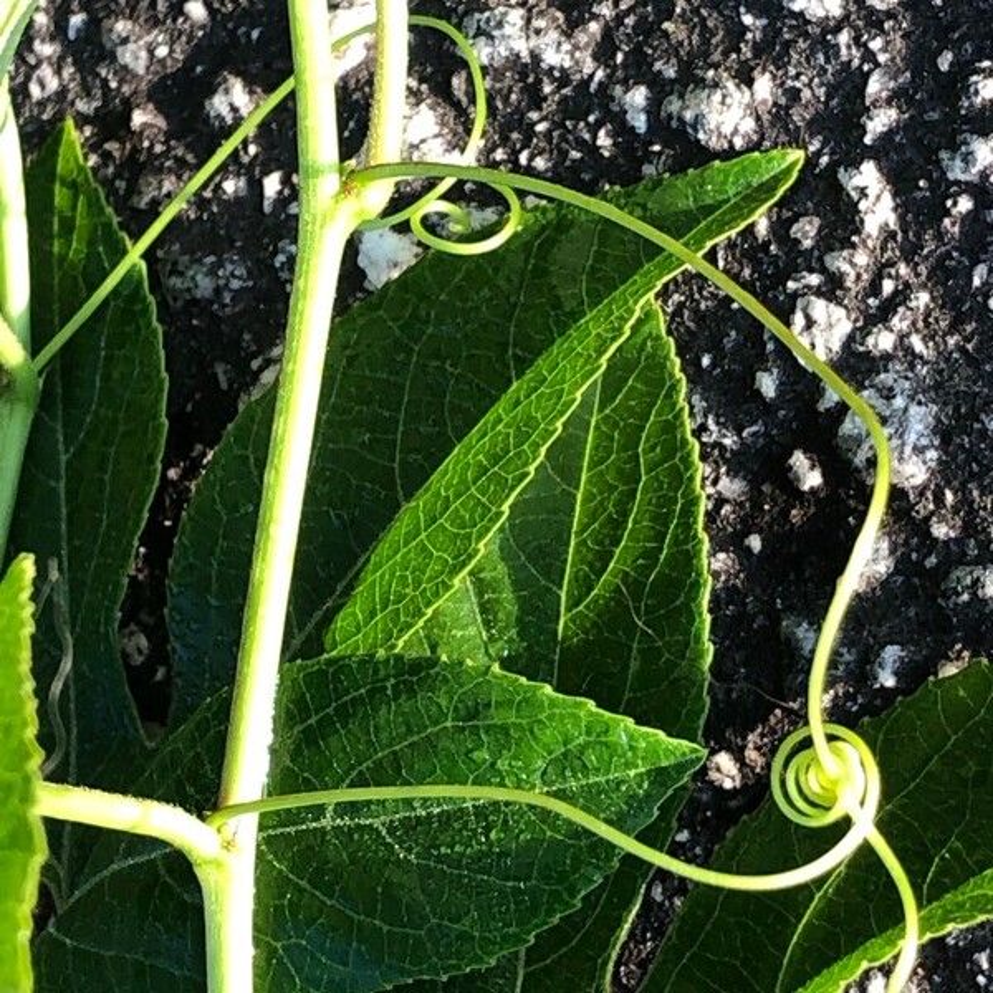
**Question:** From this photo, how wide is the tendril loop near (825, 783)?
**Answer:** 12 mm

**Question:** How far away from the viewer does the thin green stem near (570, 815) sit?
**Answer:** 262 mm

